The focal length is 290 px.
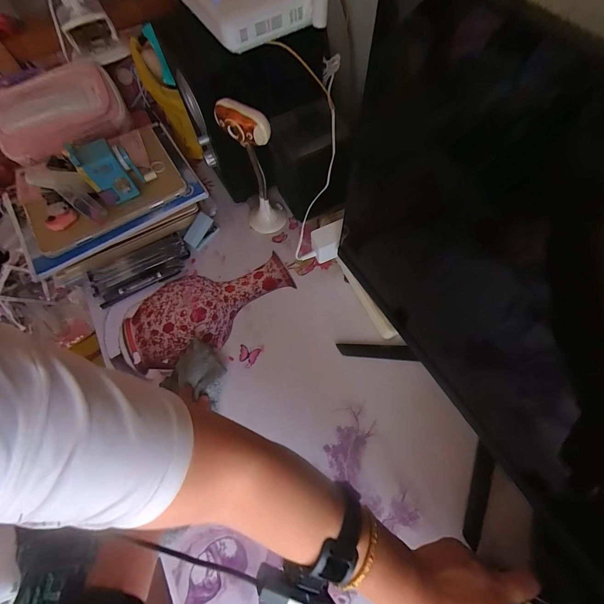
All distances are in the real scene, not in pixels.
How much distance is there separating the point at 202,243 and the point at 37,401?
410mm

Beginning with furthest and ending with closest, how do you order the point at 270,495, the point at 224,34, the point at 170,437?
the point at 224,34, the point at 270,495, the point at 170,437

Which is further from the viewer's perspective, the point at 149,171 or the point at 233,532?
the point at 149,171

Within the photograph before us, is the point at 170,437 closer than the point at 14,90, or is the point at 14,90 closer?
the point at 170,437

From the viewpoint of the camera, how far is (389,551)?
0.28 m

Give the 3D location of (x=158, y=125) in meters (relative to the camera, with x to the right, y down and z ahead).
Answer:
(-0.271, -0.334, 0.553)

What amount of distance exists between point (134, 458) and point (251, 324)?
0.995 feet

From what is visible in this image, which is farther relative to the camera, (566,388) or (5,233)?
(5,233)

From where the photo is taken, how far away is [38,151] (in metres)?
0.48

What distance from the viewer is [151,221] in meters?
0.49

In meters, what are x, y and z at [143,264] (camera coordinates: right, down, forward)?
(-0.268, -0.064, 0.495)

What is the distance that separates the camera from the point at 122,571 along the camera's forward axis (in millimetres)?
294

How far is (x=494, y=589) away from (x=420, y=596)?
0.07 meters

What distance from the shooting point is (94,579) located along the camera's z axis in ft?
0.94

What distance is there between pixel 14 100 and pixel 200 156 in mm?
306

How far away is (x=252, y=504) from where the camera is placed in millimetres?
234

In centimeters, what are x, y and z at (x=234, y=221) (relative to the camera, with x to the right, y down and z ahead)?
(-13.0, -15.6, 56.3)

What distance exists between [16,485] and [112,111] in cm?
60.0

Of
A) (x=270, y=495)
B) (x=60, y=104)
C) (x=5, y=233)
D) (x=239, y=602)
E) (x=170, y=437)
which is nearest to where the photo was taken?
(x=170, y=437)

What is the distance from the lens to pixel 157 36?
0.40m

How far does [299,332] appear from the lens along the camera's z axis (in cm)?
46.8

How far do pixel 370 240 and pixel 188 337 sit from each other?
348 millimetres

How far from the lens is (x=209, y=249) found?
539 mm
